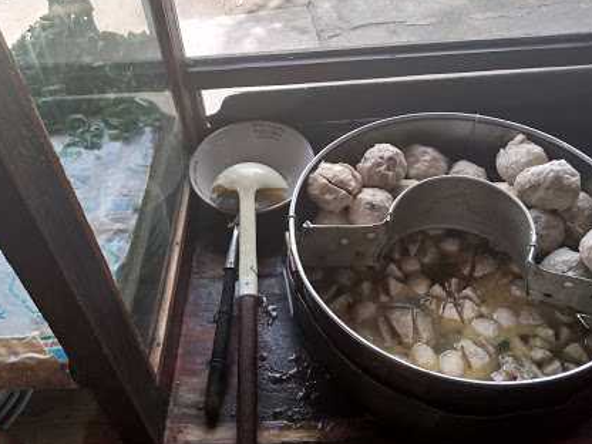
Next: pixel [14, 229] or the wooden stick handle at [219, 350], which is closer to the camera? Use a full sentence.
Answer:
Of the wooden stick handle at [219, 350] and pixel [14, 229], the one nearer the lens is pixel [14, 229].
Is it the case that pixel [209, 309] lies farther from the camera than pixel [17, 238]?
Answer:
yep
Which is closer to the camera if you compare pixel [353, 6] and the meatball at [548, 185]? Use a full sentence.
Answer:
Between pixel [353, 6] and the meatball at [548, 185], the one that comes first in depth is the meatball at [548, 185].
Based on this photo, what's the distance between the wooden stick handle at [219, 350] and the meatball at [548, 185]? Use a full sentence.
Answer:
Measured in 3D, the distance from the wooden stick handle at [219, 350] to the meatball at [548, 185] is 0.356 m.
